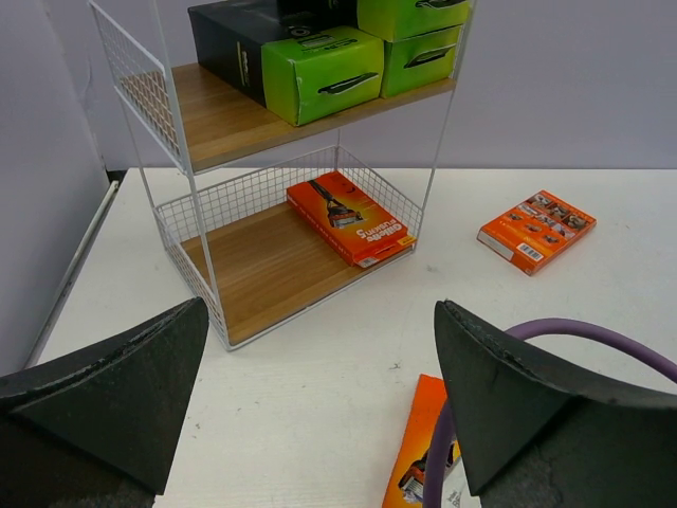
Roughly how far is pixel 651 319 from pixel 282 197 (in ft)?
1.792

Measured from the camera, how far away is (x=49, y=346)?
1.528 ft

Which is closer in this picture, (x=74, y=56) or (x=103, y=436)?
(x=103, y=436)

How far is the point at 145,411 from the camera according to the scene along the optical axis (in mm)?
101

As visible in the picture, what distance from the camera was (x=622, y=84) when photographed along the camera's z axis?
2.237 feet

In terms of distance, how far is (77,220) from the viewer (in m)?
0.626

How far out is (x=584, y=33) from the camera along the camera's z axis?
0.619 metres

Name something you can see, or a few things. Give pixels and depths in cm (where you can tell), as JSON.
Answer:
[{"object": "shelf", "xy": [264, 265], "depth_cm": 55.5}, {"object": "purple cable", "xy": [595, 336]}]

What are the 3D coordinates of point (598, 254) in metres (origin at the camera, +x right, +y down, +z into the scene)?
(0.398, -0.006, 0.626)

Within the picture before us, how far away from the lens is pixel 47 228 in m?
0.552

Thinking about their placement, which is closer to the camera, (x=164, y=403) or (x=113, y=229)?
(x=164, y=403)

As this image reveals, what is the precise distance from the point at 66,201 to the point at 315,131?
444 millimetres

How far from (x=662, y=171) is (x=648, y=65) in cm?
24.4

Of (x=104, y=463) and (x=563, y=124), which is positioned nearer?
(x=104, y=463)

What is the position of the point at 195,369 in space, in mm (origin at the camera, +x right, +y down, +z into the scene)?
(-46, 36, 136)

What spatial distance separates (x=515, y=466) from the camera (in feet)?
0.273

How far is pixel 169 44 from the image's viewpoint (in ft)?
1.945

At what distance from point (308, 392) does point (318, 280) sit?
14.9 centimetres
